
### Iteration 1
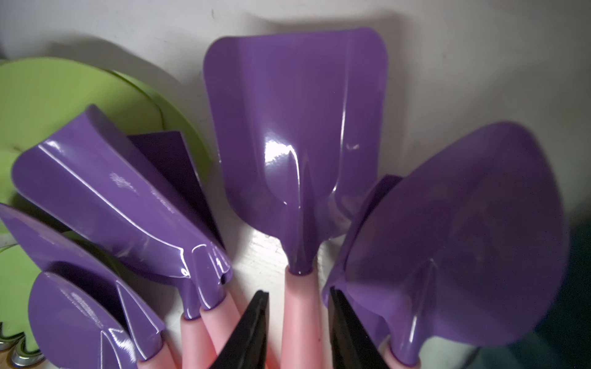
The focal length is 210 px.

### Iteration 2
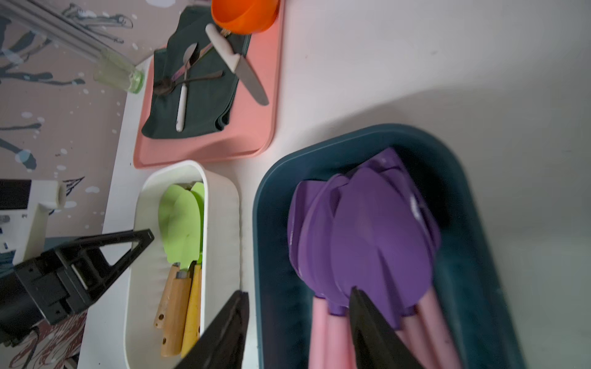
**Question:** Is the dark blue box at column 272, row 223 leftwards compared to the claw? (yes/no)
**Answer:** yes

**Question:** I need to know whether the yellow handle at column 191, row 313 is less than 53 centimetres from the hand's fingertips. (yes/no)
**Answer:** yes

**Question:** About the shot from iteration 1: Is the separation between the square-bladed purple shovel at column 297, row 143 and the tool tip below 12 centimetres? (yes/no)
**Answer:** yes

